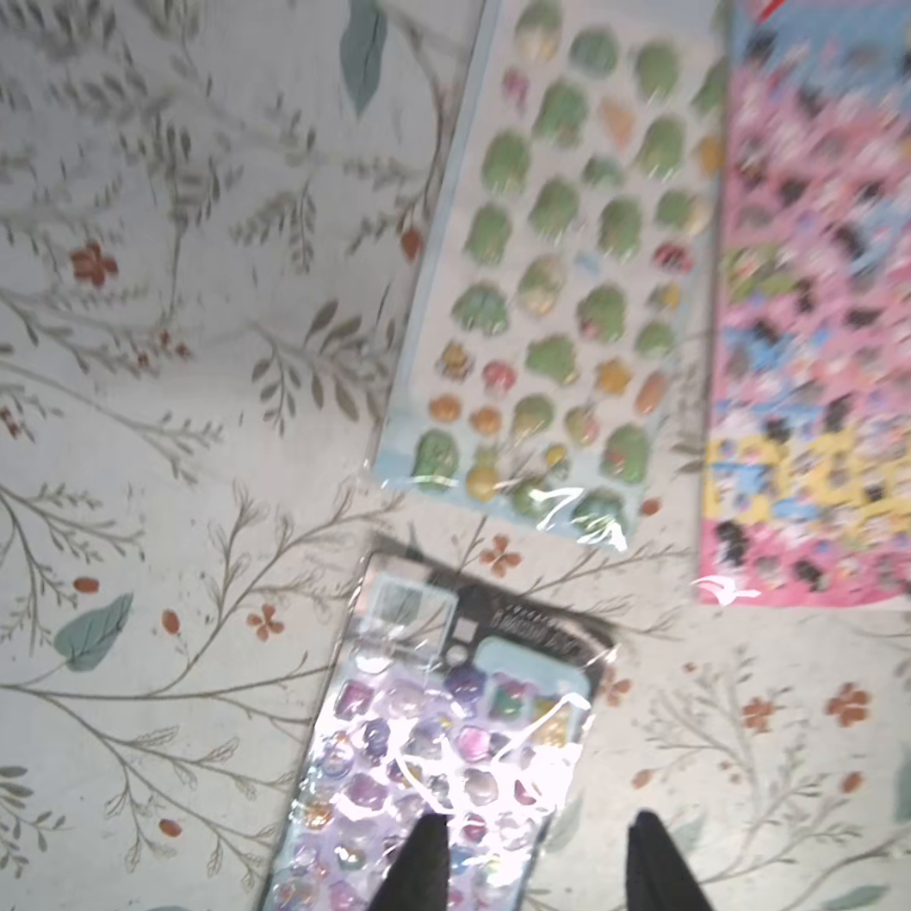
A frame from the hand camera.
Straight-line range from the fingertips to the pink cat sheet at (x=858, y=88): 24.9 cm.
